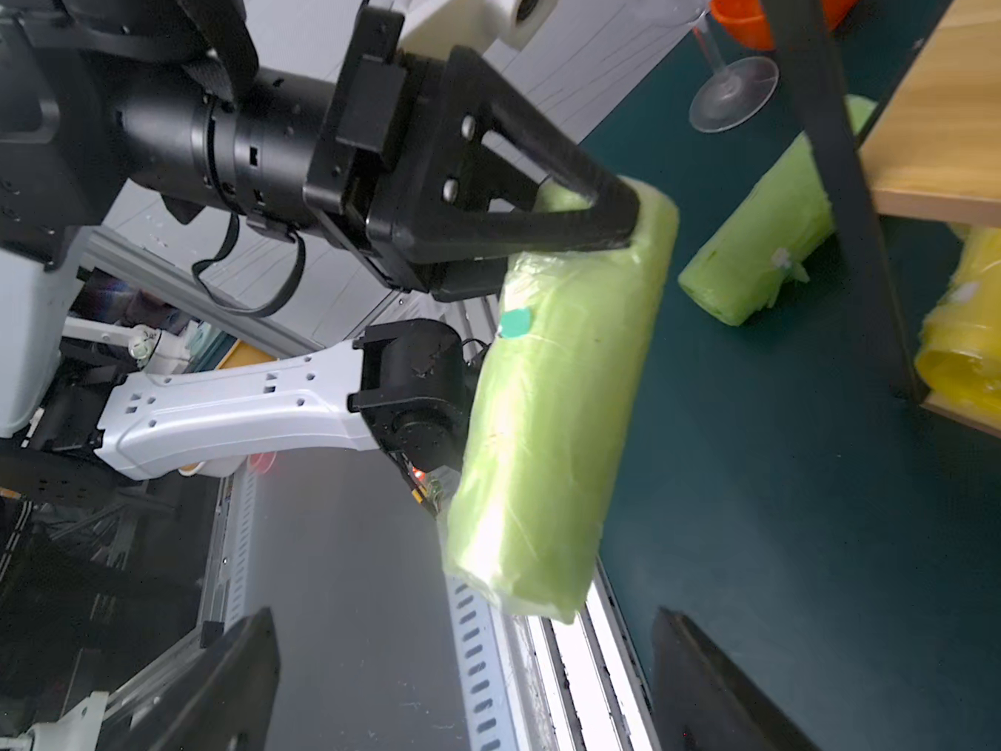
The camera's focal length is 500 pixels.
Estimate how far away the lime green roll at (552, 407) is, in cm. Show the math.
Physical span ≈ 10.7 cm
Opposite edges: (501, 608), (592, 253)
Apparent span = √((592 − 501)² + (608 − 253)²) = 366 px
Distance = focal length × physical span / apparent span = 500 × 10.7 / 366 = 14.6 cm
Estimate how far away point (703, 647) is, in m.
0.079
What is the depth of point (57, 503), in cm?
34.6
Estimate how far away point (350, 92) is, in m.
0.154
